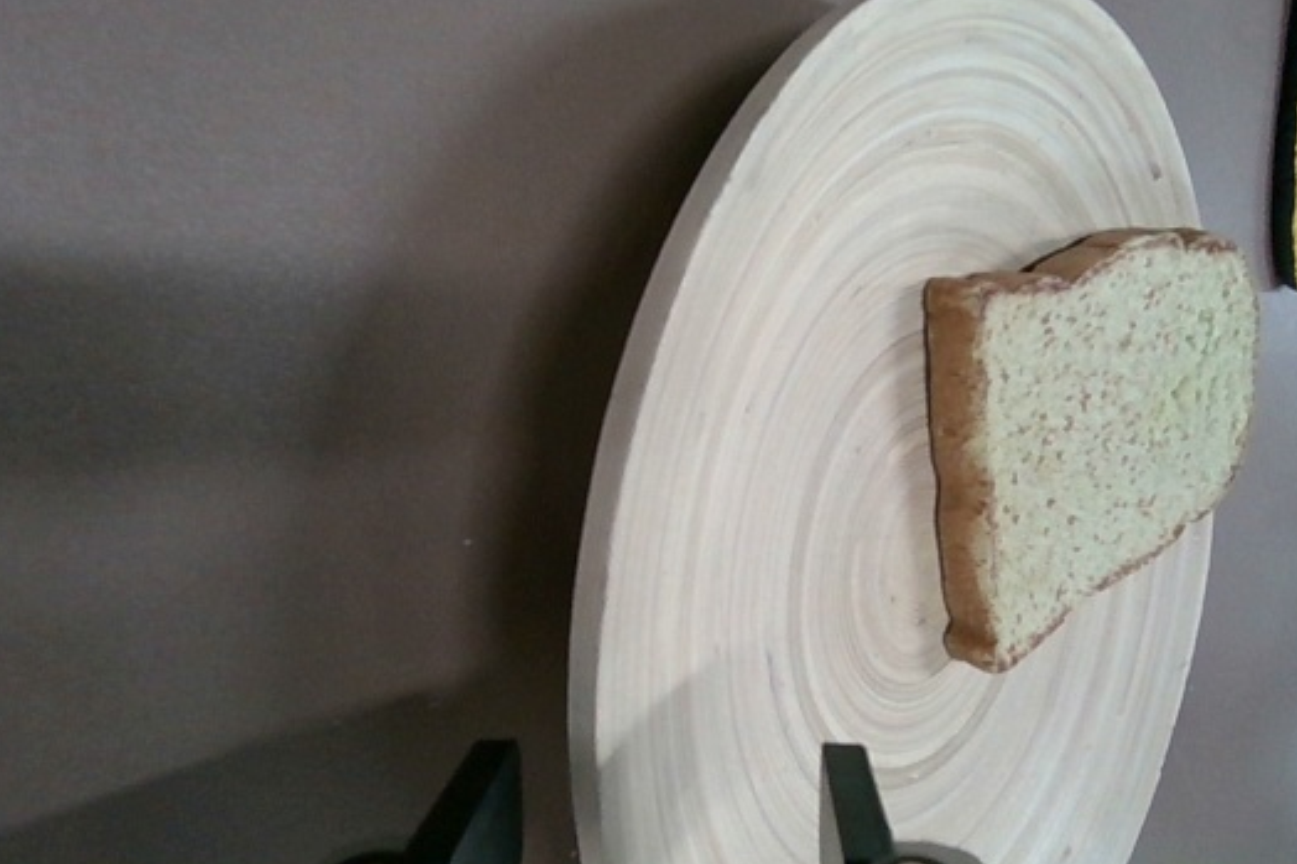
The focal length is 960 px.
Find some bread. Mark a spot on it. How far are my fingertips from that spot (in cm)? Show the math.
Where the fingertips would meet: pixel (667, 829), depth ≈ 16.4 cm
Bread: pixel (1092, 375), depth ≈ 28.1 cm
Ahead = object depth − fingertip depth = 28.1 − 16.4 = 11.7 cm
Right of the fingertips ≈ 11.7 cm
Down from the fingertips ≈ -8.9 cm
Straight-line distance = √(ahead² + right² + down²) = √(11.7² + 11.7² + (-8.9)²) = 18.8 cm
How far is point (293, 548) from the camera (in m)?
0.161
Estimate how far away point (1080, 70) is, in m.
0.252
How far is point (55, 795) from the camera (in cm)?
13.9
